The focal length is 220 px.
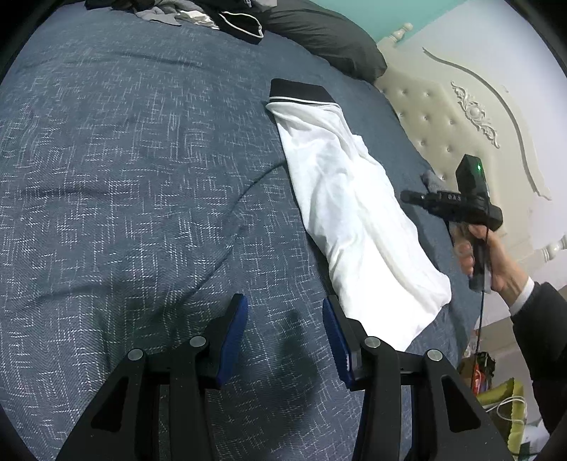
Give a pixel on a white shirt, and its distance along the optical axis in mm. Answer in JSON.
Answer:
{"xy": [354, 212], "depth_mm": 209}

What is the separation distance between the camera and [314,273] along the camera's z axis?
19.1cm

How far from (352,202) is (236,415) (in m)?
0.211

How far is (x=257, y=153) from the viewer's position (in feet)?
0.646

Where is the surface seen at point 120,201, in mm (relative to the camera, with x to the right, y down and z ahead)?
(-104, -24, 107)

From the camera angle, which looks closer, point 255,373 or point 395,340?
point 255,373

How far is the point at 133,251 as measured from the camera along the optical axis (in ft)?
0.348

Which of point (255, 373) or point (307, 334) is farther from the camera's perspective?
point (307, 334)

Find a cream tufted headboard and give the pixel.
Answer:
(461, 116)

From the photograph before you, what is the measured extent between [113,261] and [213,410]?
0.103m

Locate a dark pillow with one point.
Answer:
(318, 39)

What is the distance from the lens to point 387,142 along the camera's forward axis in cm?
56.9

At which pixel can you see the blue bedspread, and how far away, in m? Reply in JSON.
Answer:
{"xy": [124, 177], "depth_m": 0.112}

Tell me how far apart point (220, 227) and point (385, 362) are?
0.421ft

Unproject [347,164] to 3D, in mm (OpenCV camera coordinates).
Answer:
(76, -89, 238)

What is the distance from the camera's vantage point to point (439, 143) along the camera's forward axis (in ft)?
2.437

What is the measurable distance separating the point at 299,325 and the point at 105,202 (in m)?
0.161

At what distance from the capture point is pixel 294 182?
21.0 centimetres

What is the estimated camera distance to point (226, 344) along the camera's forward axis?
0.251 ft

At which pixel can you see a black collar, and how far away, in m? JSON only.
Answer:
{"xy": [298, 90], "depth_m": 0.232}

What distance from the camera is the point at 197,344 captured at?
72 mm
